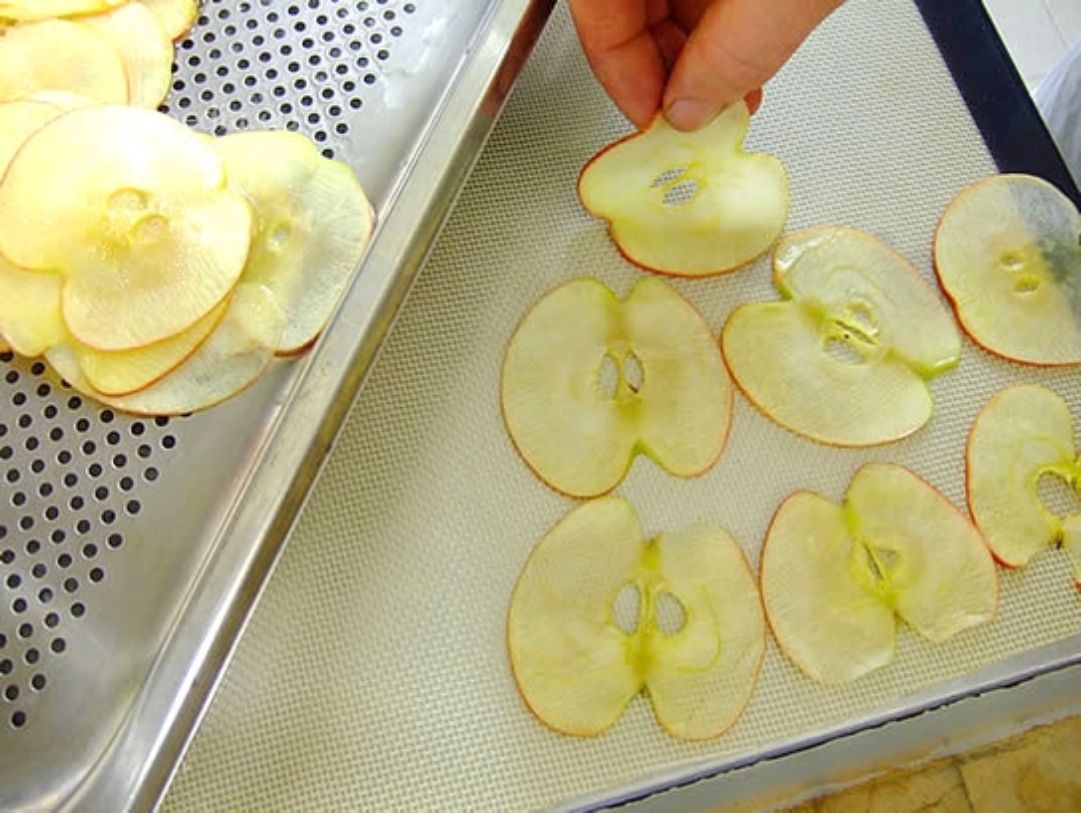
the thin apple slice located at <649, 654> how wide
a) 7.3 cm b) 3.5 cm
-> a)
Estimate the camera's range to the thin apple slice located at <649, 654>.
a) 27.1 cm b) 80.9 cm c) 15.7 cm d) 46.8 cm
-> d)
